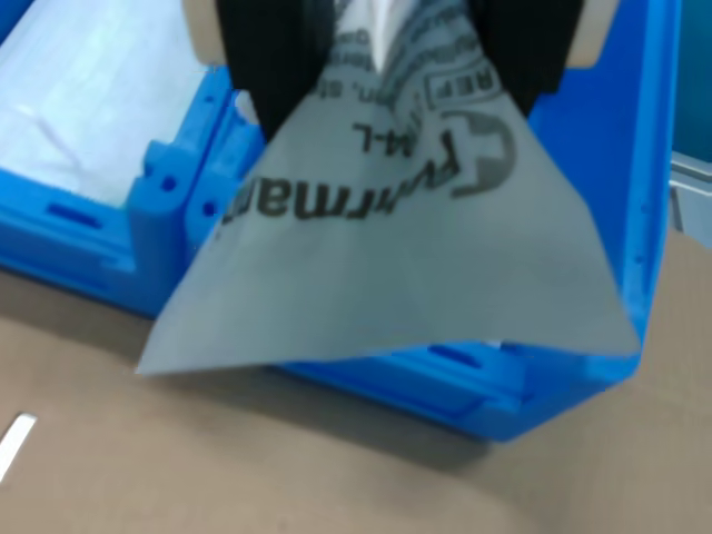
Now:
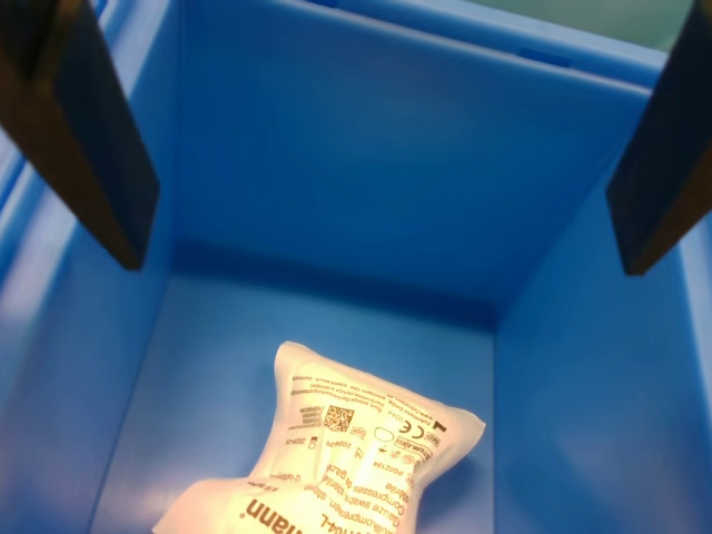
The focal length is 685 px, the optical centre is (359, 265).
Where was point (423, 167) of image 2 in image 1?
out of view
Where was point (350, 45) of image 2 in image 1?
out of view
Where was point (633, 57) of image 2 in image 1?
out of view
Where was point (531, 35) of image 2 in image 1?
out of view
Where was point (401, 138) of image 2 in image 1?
out of view
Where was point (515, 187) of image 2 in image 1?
out of view
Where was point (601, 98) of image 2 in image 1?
out of view
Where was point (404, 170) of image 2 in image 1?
out of view
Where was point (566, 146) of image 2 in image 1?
out of view
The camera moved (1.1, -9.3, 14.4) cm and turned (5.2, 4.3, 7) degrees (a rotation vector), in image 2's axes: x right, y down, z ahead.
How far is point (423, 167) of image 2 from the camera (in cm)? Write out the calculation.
Match in image 1: out of view, so can't triangulate
Estimated depth ≈ 21.4 cm
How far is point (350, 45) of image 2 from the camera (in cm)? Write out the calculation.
Match in image 1: out of view, so can't triangulate
Estimated depth ≈ 18.1 cm
